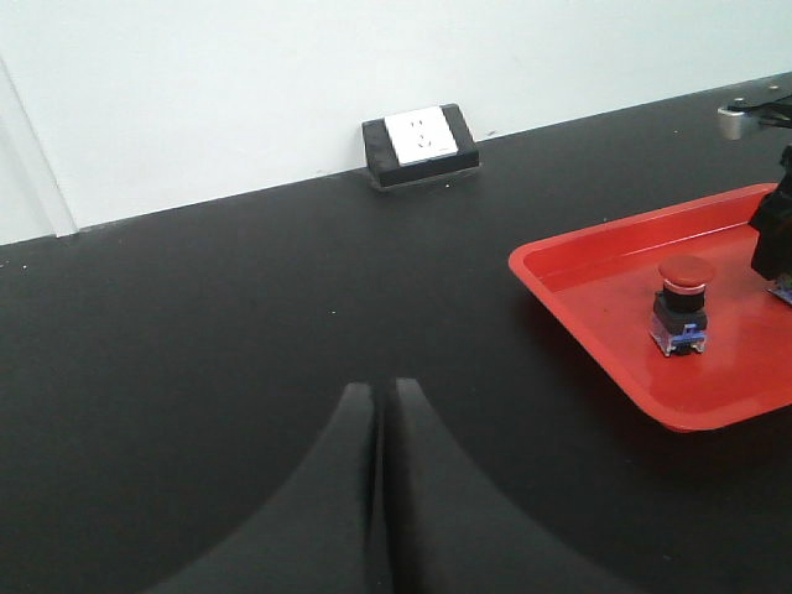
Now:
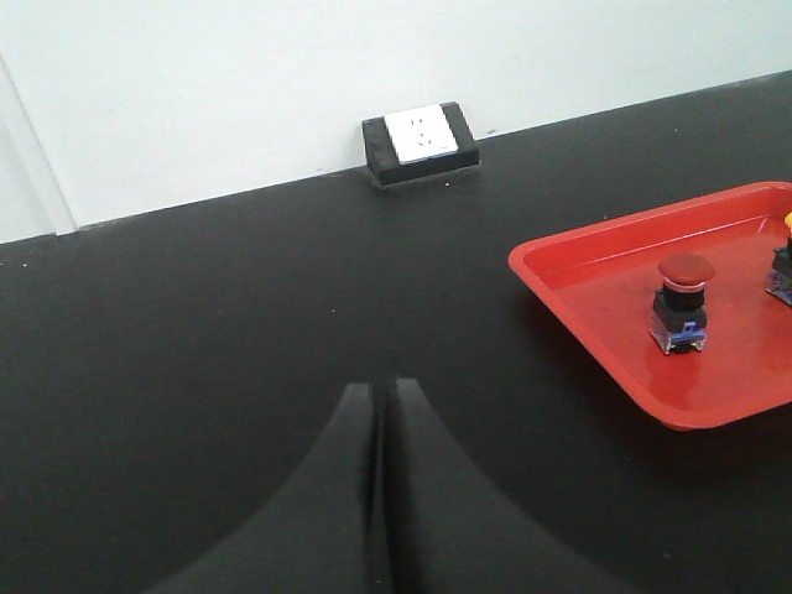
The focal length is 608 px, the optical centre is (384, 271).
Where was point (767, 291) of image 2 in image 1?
[769, 291]
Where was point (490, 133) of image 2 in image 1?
[491, 134]
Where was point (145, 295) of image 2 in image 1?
[145, 296]
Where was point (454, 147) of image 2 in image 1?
[454, 149]
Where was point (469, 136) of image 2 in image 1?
[469, 138]
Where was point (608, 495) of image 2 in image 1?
[608, 497]
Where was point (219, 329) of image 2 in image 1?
[219, 331]
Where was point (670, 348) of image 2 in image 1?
[670, 350]
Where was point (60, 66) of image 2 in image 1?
[60, 67]
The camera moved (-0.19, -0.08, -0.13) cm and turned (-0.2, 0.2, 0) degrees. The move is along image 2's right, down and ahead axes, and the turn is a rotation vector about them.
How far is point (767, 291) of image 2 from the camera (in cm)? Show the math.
Match in image 1: (769, 291)
Lens distortion: small
Without the rotation = (769, 291) rotated by (0.2, -0.2, 0) degrees = (766, 289)
Shift in y = 289 − 291 = -2 px, too small to triangulate
Estimated depth ≈ 54.0 cm
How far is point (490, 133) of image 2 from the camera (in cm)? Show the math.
Match in image 1: (491, 134)
Lens distortion: small
Without the rotation = (491, 134) rotated by (0.2, -0.2, 0) degrees = (489, 132)
Shift in x = 489 − 490 = -1 px, too small to triangulate
Estimated depth ≈ 95.5 cm
